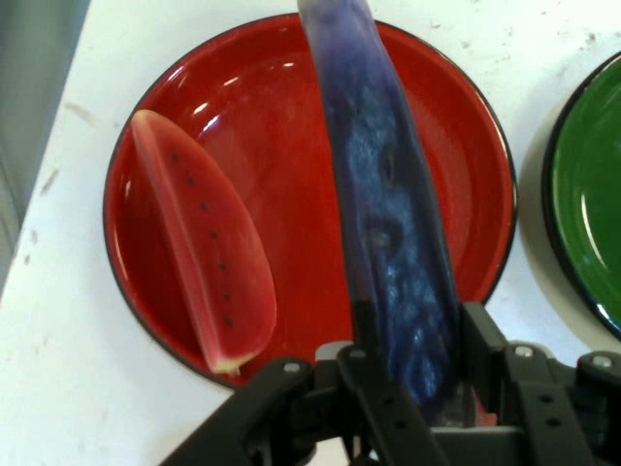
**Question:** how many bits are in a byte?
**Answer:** eight bits

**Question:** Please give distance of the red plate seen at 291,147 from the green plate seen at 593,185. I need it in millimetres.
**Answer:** 191 millimetres.

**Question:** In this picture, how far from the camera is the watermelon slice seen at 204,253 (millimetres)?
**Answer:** 302 millimetres.

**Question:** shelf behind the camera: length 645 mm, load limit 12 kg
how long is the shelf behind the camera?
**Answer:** 645 mm

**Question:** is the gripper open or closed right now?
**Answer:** it's closed around an object.

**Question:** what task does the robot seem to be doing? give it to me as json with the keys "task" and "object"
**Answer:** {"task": "moving the item to or from the red plate", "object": "purple eggplant"}

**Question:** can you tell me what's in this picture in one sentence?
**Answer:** a black gripper holds a long purple eggplant over a red plate with a watermelon slice on it, and part of a green plate shows at the right on a worn white surface.

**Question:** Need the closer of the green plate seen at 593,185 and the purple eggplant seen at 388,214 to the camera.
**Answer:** The purple eggplant.

